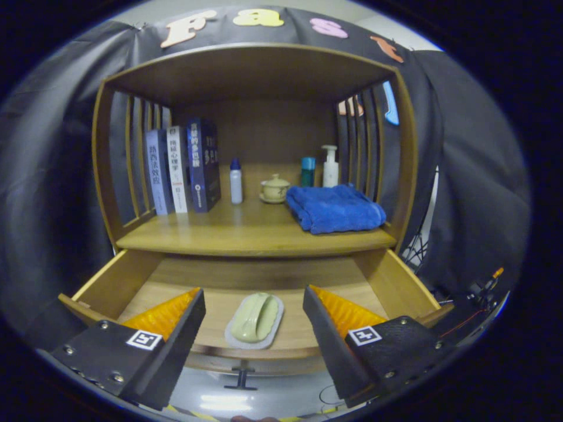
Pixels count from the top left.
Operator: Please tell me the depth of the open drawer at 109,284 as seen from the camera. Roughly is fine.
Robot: 21 cm
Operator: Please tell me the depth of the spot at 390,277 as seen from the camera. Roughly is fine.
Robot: 30 cm
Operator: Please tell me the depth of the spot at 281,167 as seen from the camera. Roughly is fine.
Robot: 59 cm
